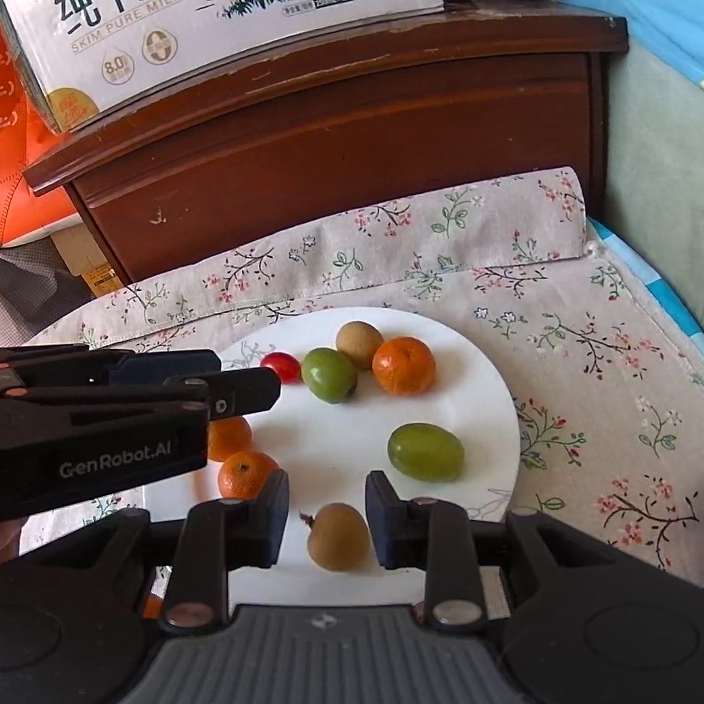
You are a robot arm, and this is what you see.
<question>If you cropped inward from the left edge of this photo, which would be cut off first, the green fruit at [425, 452] or the red tomato at [293, 372]?</question>
<answer>the red tomato</answer>
<question>If a fog effect that thickens with distance were added to this image, which of the brown fruit at [340, 535] or the red tomato at [293, 372] would look more washed out?</question>
<answer>the red tomato</answer>
